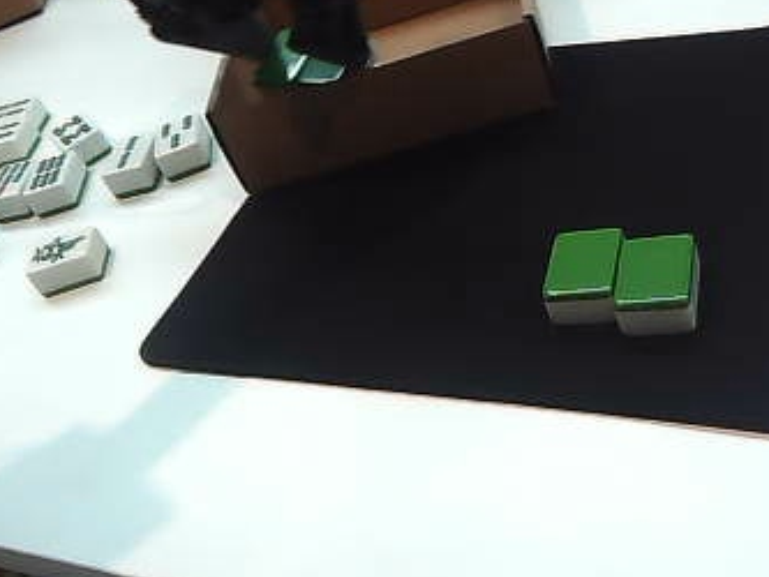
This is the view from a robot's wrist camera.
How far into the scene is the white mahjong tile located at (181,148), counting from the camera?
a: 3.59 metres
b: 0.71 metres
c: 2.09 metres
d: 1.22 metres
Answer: b
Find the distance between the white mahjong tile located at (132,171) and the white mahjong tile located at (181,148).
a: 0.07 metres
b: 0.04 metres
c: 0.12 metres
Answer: b
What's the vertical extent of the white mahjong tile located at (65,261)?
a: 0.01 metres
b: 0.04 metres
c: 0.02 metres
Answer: c
